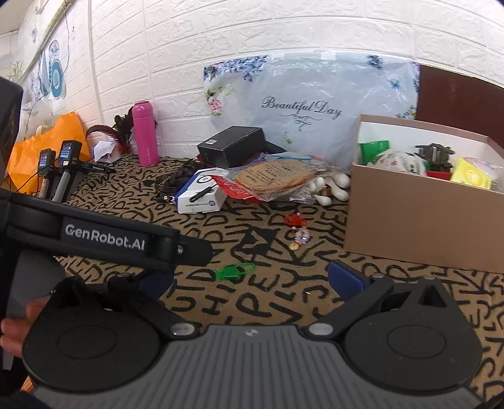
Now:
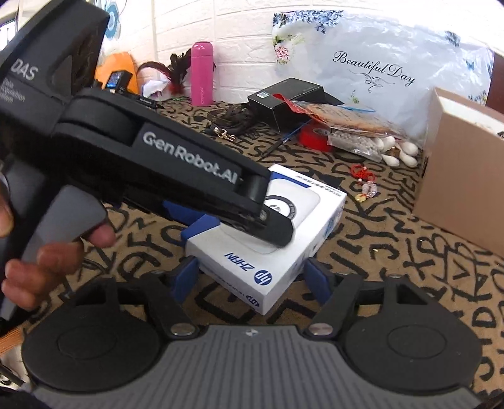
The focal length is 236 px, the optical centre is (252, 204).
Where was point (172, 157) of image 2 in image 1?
moved
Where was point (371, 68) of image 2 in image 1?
[299, 108]
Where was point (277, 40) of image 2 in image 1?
[209, 93]
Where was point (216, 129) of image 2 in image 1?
[165, 197]
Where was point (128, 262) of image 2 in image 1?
hidden
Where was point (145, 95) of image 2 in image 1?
[96, 159]
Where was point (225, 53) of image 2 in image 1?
[164, 110]
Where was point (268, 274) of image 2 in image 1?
hidden
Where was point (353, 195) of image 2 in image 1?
[288, 244]
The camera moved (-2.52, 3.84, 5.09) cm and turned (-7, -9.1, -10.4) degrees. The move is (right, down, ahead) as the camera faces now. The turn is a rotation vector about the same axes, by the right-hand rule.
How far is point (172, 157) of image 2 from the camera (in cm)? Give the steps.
In image 1: it moved, so can't triangulate
Depth: about 7.0 cm
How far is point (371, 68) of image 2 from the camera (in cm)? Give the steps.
In image 1: (299, 108)
Lens distortion: too large to triangulate
Depth: about 36.2 cm
